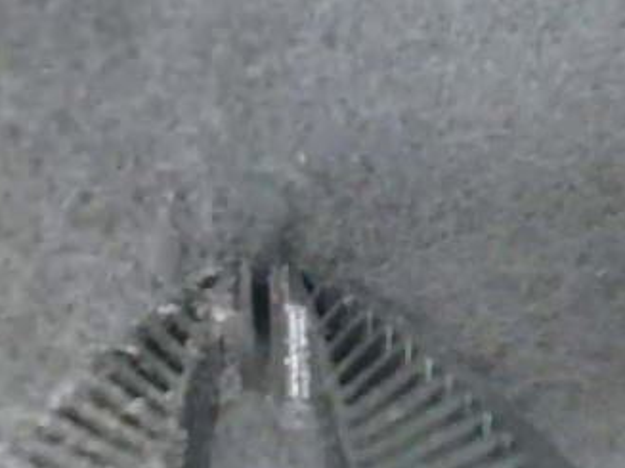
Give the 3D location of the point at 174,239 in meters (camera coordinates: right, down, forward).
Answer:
(-0.018, 0.001, 0.115)

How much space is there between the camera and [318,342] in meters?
0.107

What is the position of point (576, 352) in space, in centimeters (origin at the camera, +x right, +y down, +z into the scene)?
(3.6, 1.6, 12.1)

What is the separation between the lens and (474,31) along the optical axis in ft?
0.338

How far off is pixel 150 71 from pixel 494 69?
0.042 m

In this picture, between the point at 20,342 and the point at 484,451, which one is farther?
the point at 20,342

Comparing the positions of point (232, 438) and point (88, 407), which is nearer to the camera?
point (88, 407)

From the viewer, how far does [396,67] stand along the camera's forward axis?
0.105 m

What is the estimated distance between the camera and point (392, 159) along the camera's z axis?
11.0cm

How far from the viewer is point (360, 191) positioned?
0.366ft

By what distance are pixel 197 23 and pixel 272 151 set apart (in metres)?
0.018

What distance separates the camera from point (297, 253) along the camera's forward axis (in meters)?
0.115

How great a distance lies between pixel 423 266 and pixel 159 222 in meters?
0.035

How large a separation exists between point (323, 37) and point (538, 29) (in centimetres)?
2.6

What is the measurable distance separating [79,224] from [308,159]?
0.103 feet

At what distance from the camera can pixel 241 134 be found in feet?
0.357

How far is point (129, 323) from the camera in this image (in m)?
0.120

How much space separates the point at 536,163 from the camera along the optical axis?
11.0 cm

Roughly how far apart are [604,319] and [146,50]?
70 millimetres

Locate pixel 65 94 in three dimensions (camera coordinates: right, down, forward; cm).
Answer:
(-3.1, -1.7, 10.7)

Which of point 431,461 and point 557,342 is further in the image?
point 557,342
